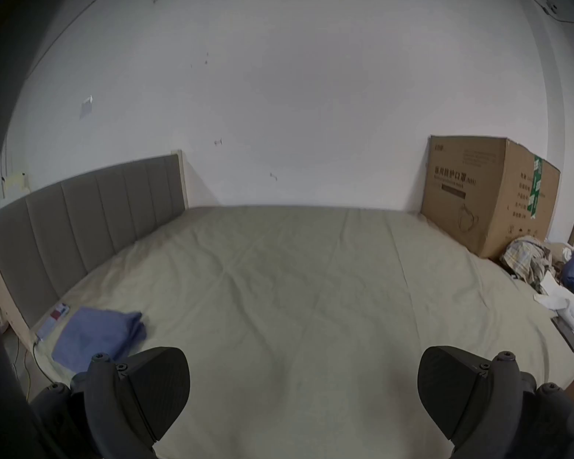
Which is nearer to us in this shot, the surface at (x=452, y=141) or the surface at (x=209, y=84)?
the surface at (x=452, y=141)

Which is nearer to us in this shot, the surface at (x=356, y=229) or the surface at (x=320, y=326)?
the surface at (x=320, y=326)

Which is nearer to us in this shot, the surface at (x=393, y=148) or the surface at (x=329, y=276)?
the surface at (x=329, y=276)

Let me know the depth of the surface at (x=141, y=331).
33.9 cm

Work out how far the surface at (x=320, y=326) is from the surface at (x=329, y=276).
17.7 cm

